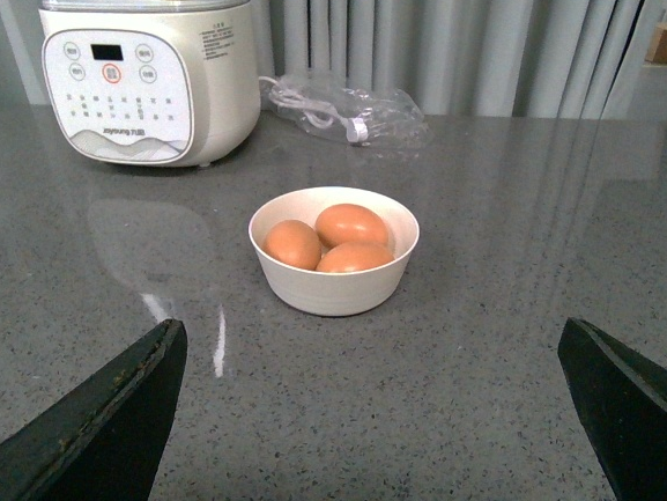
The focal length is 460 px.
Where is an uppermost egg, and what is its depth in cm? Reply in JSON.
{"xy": [342, 222], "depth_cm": 34.9}
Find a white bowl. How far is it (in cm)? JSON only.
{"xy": [319, 293], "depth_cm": 29.2}
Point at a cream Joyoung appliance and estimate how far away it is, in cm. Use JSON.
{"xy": [149, 58], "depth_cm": 43.1}
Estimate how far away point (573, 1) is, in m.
0.628
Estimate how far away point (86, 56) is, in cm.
43.6
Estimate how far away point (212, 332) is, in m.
0.301
